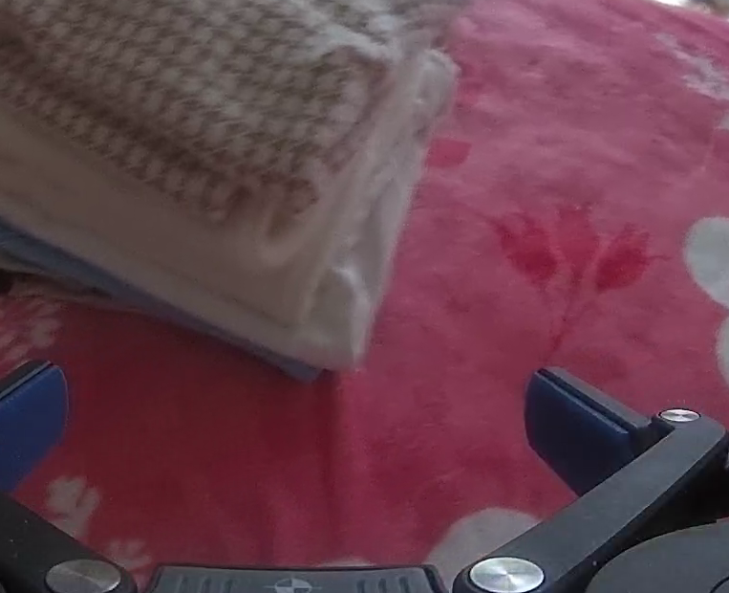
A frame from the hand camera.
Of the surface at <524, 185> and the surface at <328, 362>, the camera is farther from the surface at <524, 185>.
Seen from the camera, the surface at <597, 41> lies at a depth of 28 in.
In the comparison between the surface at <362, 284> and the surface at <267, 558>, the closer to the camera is the surface at <267, 558>.
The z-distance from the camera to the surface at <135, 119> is 12 in.
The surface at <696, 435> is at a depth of 4 in.
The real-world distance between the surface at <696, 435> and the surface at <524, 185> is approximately 19 in.
